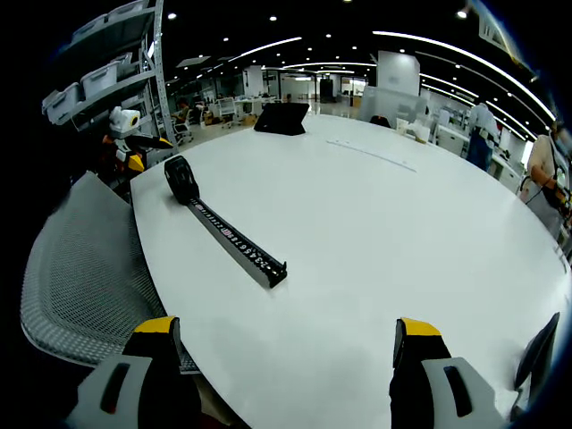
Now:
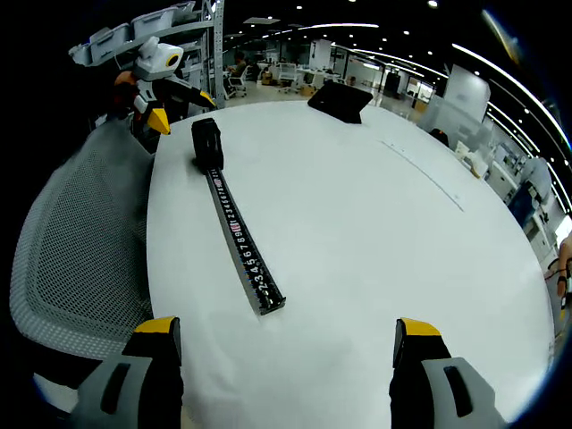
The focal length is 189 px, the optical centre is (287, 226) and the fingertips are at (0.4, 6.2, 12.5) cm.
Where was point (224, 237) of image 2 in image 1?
[219, 243]
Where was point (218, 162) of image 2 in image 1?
[194, 192]
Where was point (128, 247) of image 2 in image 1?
[129, 272]
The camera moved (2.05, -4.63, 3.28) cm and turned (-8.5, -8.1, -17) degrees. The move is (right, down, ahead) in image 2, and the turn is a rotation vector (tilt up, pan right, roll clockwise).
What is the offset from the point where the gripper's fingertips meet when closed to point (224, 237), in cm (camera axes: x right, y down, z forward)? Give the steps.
Match in image 1: (219, 243)
Lens distortion: small
With the camera's turn undone = (219, 243) rotated by (8.5, 8.1, 17) degrees = (249, 199)
Shift in y = 199 − 237 = -38 px
Pixels from centre = 199 − 226 = -27 px
Depth = (focal length × move down − pixels from centre × move ahead) / shift = (189 × (-4.63) − (-27) × 3.28) / (-38) = (-875.07 − (-88.56)) / (-38) = -786.51 / (-38) = 20.7 cm
Right of the camera ≈ -7.1 cm
Down from the camera ≈ 1.2 cm
Offset = (right, down, depth) − fingertips = (-7.1, 1.2, 20.7) − (0.4, 6.2, 12.5) = (-7.5, -5.0, 8.2) cm
Between the fingers? no
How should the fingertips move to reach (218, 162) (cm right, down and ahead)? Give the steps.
Match in image 1: (194, 192)
Lens distortion: too large to triangulate
Depth by eye ≈ 29.0 cm
Right of the camera ≈ -11.6 cm
Down from the camera ≈ -10.8 cm
Offset = (right, down, depth) − fingertips = (-11.6, -10.8, 29.0) − (0.4, 6.2, 12.5) = (-12.0, -17.0, 16.5) cm
Between the fingers? no
